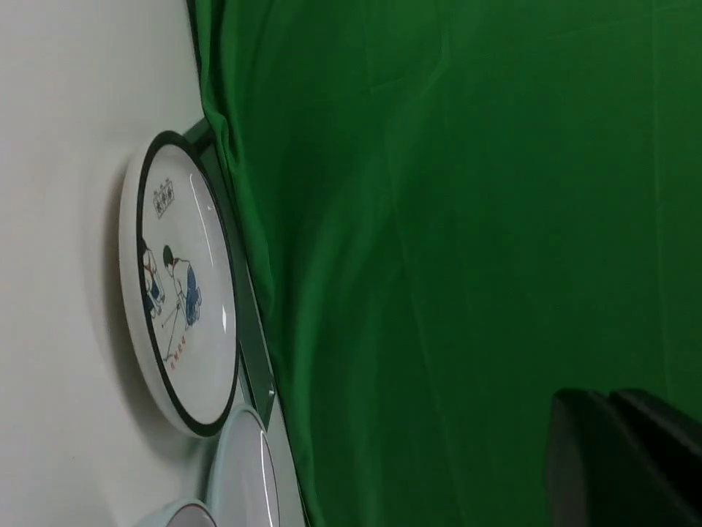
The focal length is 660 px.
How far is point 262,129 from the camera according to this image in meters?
0.62

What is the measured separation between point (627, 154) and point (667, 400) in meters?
0.27

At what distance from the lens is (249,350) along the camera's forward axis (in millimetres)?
637

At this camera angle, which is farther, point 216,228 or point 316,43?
point 316,43

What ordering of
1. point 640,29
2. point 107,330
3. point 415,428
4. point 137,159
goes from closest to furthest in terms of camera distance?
1. point 107,330
2. point 137,159
3. point 640,29
4. point 415,428

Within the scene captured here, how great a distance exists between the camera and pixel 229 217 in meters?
0.61

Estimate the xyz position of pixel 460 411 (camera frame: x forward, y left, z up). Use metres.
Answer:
(0.732, -0.121, -0.165)

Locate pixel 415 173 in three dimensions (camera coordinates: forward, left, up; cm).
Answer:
(63.3, -6.2, 8.7)

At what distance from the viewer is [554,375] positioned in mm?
715

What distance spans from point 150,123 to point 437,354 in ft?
1.27

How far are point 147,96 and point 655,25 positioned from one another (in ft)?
1.43

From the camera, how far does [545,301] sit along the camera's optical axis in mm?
682

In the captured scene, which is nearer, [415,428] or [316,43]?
[316,43]

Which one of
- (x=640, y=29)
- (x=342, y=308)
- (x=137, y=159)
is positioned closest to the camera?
(x=137, y=159)

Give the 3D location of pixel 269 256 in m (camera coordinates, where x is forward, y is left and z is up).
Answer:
(0.663, 0.082, 0.007)

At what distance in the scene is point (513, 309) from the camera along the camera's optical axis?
26.99 inches

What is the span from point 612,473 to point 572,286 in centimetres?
61.5

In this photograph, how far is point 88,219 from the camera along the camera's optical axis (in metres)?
0.35

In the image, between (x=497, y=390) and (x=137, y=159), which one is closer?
(x=137, y=159)

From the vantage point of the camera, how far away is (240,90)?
1.982 feet

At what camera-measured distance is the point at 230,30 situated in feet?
1.91

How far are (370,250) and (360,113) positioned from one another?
0.14m

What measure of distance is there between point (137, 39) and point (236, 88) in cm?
14.3
